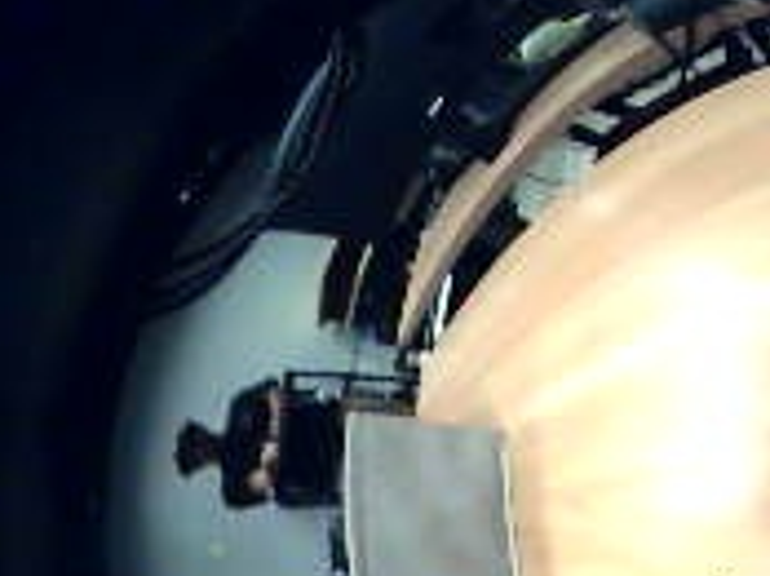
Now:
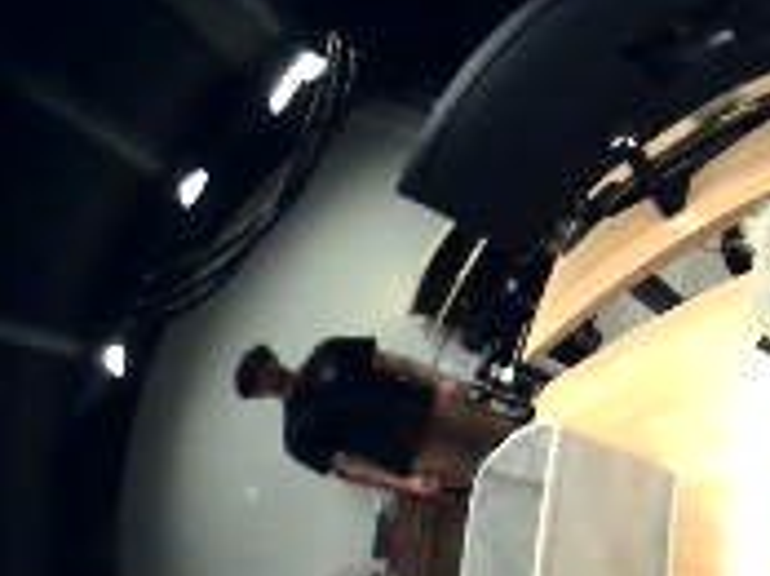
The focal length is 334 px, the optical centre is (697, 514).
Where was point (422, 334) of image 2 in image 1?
[334, 342]
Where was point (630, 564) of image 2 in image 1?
[458, 541]
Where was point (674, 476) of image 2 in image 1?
[505, 438]
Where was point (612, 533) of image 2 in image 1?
[430, 513]
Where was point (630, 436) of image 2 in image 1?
[475, 400]
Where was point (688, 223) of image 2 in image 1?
[501, 164]
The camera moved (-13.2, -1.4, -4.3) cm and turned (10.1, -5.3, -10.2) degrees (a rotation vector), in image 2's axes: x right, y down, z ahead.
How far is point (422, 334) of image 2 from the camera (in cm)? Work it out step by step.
Match in image 1: (334, 342)
Lens distortion: too large to triangulate
Depth by eye: about 207.9 cm
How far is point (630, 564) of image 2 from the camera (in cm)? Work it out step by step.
Match in image 1: (458, 541)
Lens distortion: too large to triangulate
Depth by eye: about 32.2 cm
